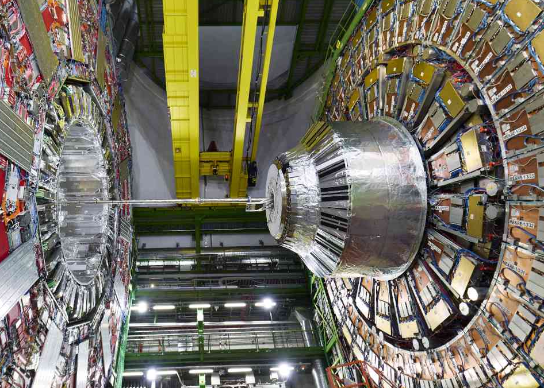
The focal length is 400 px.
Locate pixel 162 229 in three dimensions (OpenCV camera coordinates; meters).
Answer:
(-3.23, 1.05, 11.51)

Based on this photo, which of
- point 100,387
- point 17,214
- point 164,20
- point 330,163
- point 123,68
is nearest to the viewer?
point 17,214

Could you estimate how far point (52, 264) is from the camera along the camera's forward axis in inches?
159

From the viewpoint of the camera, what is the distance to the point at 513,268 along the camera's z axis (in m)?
3.32

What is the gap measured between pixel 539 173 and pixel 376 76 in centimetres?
256

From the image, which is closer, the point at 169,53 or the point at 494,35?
the point at 494,35

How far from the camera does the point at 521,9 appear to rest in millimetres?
3362

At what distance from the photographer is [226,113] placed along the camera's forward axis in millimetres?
12366

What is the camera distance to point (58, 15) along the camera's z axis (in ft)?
14.1

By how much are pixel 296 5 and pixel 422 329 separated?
372 inches

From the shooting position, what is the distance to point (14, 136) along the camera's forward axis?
3229 millimetres

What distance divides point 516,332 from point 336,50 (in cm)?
489

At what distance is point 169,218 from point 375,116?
742 cm

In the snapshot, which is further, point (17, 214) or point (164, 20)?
point (164, 20)

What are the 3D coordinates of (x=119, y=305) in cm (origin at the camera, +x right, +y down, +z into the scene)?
(-280, 203, 710)

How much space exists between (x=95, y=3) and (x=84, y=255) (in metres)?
3.93

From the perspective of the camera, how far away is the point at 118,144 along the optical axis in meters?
7.26

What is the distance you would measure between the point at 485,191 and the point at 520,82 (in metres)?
0.87

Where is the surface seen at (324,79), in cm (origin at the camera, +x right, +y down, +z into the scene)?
(88, -198, 712)

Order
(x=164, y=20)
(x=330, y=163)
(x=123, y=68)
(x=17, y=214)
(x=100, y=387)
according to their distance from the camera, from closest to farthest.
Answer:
1. (x=17, y=214)
2. (x=330, y=163)
3. (x=100, y=387)
4. (x=164, y=20)
5. (x=123, y=68)

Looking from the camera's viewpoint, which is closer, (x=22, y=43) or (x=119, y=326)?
(x=22, y=43)

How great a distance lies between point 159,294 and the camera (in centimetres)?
1045

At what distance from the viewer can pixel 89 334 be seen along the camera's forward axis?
5.17 metres
